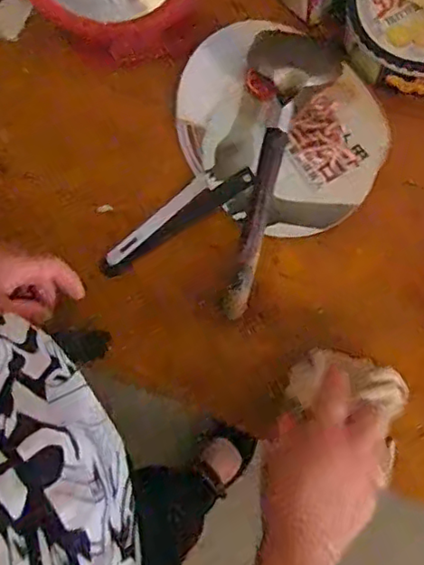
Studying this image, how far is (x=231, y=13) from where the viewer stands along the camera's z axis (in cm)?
57.3

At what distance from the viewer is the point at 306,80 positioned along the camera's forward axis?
51.5 centimetres

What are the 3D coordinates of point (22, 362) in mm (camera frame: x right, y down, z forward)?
(-114, 42, 388)

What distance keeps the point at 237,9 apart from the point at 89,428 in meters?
0.430

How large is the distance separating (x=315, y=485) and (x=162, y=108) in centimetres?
38.6

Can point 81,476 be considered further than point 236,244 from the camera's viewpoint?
No

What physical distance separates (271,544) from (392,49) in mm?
426

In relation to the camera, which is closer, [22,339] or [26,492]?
[26,492]

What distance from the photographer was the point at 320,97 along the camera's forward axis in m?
0.547

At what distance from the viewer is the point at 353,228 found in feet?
1.793

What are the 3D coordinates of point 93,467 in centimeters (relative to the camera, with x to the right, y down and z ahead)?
(-6.7, 10.2, 38.6)

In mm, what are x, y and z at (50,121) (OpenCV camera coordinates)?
(-176, -181, 621)

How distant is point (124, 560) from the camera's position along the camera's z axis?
1.275 feet

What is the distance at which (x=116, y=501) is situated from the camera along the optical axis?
15.86 inches

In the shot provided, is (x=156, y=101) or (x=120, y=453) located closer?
(x=120, y=453)

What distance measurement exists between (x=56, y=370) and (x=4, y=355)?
0.041 metres

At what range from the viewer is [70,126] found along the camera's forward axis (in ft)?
2.034

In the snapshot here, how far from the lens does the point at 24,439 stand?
1.114 feet

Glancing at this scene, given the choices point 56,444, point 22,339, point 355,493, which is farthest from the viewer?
point 355,493

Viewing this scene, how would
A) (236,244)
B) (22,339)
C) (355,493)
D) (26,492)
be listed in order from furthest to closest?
1. (236,244)
2. (355,493)
3. (22,339)
4. (26,492)

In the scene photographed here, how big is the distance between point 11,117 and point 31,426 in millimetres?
392

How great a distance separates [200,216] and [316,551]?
29.5 cm

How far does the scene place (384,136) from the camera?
55.0 cm
